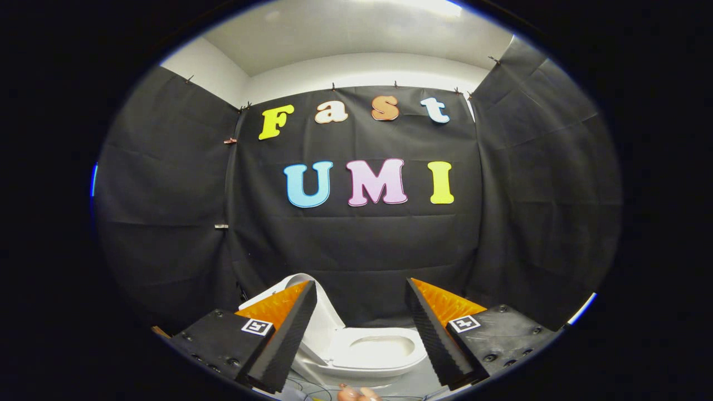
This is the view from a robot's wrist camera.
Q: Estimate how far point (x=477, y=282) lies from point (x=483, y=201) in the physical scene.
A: Just about 65.8 centimetres.
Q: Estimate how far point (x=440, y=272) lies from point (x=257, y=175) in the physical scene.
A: Just about 148.7 centimetres.
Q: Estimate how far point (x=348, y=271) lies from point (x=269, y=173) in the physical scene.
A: Just about 94.3 centimetres.
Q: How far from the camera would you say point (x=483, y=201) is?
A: 107.6 centimetres from the camera.
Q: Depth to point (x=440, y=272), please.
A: Point (x=440, y=272) sits about 105.4 centimetres away.
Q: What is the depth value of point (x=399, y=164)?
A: Looks like 115.7 centimetres.
